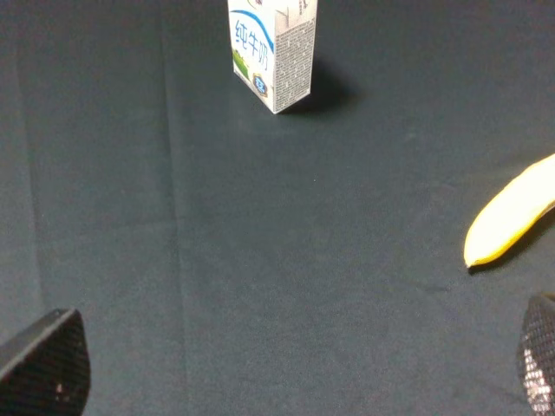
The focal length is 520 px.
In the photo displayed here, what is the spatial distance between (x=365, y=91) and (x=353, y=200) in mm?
113

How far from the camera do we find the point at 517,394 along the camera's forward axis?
0.322m

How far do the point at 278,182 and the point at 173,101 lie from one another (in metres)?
0.118

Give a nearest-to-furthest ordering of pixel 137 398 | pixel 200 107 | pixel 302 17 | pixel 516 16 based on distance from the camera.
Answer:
pixel 137 398
pixel 302 17
pixel 200 107
pixel 516 16

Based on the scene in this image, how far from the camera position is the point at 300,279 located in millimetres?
357

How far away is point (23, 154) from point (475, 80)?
377 millimetres

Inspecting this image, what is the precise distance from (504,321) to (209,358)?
192mm

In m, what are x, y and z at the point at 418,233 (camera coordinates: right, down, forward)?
(0.098, 0.016, 0.379)

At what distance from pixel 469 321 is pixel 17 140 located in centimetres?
35.7

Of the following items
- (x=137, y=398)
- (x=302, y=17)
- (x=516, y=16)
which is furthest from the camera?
(x=516, y=16)

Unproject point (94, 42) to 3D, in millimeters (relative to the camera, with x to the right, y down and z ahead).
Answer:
(-167, -150, 473)

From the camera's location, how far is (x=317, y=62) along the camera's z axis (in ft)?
1.535

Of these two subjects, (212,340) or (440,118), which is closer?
(212,340)

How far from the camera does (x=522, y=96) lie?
0.453 meters

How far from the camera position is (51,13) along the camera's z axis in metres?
0.492

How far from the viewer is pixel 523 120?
0.439 meters

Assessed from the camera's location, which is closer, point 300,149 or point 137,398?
point 137,398

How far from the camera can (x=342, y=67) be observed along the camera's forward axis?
46.6 centimetres

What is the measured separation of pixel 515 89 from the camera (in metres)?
0.458

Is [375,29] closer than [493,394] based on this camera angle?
No

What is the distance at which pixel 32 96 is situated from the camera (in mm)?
437

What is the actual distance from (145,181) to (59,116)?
99 mm

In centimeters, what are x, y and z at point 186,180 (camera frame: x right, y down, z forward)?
(-7.3, -2.3, 39.6)
